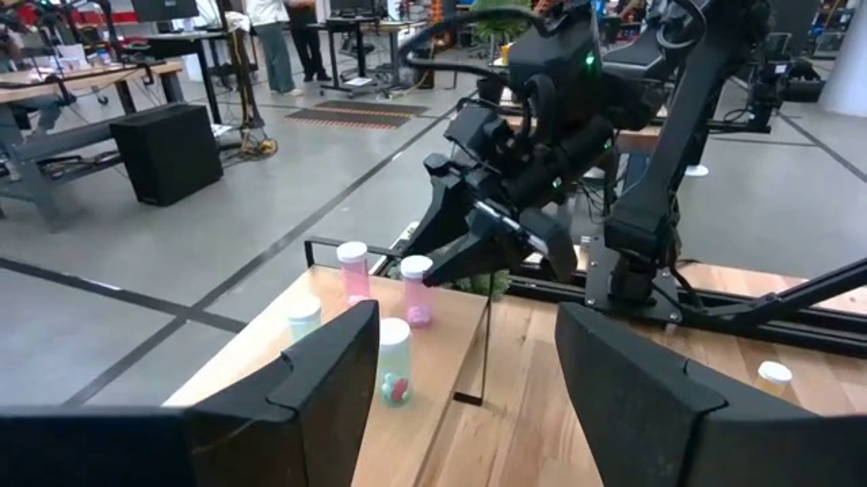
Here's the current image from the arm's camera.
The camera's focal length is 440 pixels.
What's the spacing between the jaw tips and the pink bottle at (416, 264) in cm?
26.0 centimeters.

